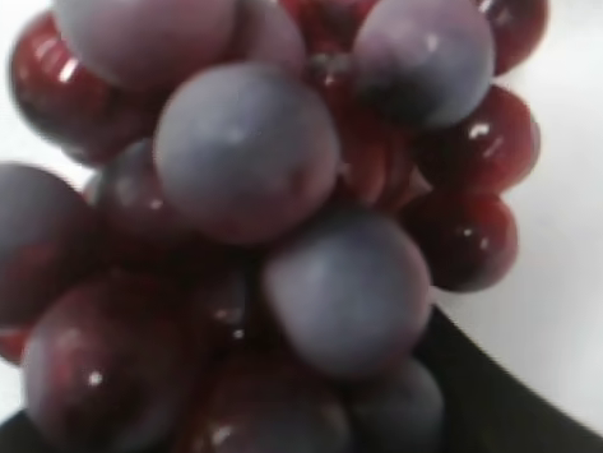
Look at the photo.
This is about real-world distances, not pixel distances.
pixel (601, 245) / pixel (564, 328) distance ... 1.7 centimeters
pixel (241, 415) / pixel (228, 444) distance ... 0.3 centimeters
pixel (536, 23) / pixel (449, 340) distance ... 5.2 centimeters
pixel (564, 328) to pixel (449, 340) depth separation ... 2.9 centimeters
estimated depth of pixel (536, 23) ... 10.0 centimeters
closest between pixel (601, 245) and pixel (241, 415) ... pixel (241, 415)
